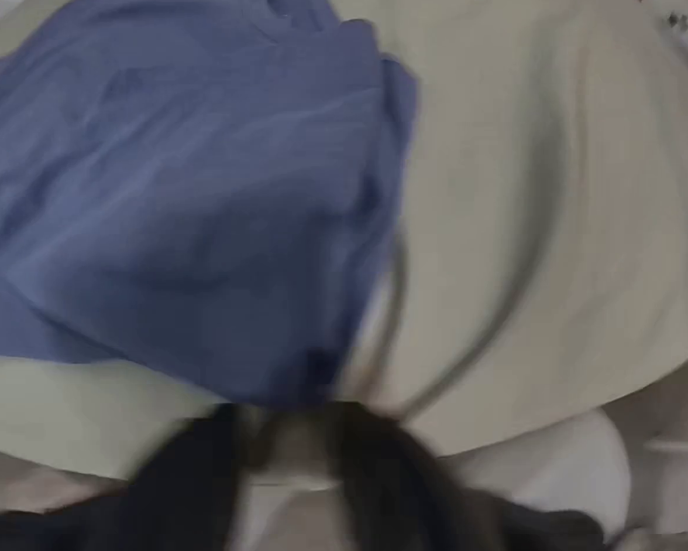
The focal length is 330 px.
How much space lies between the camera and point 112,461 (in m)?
0.094

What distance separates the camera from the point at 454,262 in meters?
0.114

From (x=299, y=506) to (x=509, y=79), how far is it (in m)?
0.212

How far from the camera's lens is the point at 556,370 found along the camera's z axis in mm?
103

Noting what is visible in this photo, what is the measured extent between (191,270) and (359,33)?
156 mm

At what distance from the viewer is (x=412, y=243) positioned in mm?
117

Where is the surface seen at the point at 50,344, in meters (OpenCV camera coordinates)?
(-0.118, 0.029, 0.097)

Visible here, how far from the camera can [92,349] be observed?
102 millimetres

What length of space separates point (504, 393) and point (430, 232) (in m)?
0.062

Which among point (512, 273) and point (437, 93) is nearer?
point (512, 273)

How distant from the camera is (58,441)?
0.305 feet

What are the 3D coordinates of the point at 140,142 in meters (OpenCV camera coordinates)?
(-0.093, -0.063, 0.127)

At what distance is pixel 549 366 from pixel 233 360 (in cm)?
11.1

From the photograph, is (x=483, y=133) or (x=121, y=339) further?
(x=483, y=133)

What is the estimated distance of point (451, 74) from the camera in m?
0.143

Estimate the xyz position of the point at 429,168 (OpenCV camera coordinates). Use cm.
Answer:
(3.5, -4.2, 12.6)

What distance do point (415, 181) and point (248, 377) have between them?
0.308 feet

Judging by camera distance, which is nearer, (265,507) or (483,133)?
(265,507)

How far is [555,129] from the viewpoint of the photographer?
0.430 feet

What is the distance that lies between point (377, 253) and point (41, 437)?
0.541 ft

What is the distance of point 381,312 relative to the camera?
0.110 metres
